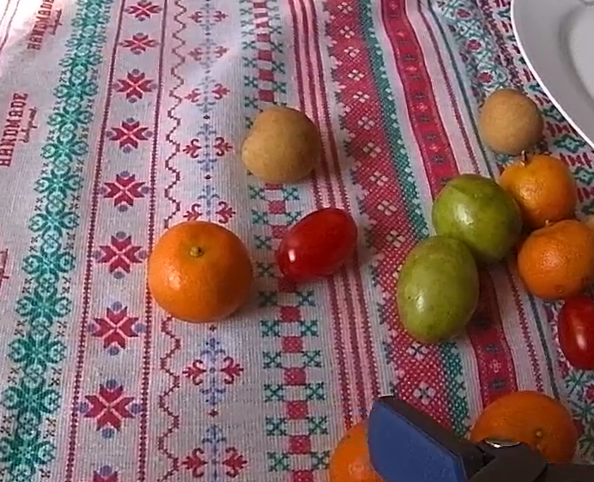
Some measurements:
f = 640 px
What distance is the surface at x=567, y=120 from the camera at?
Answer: 28.2 cm
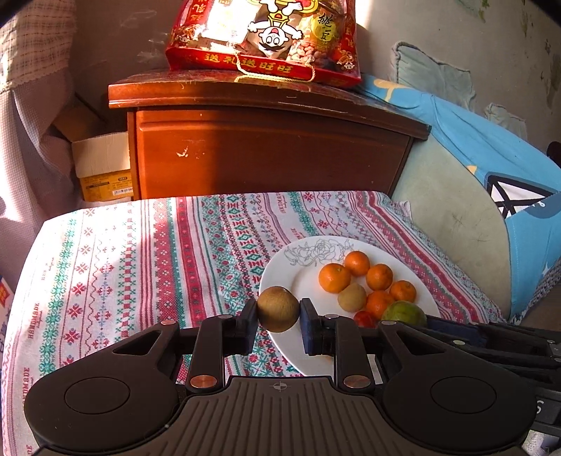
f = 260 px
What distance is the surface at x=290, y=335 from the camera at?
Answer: 21.3 cm
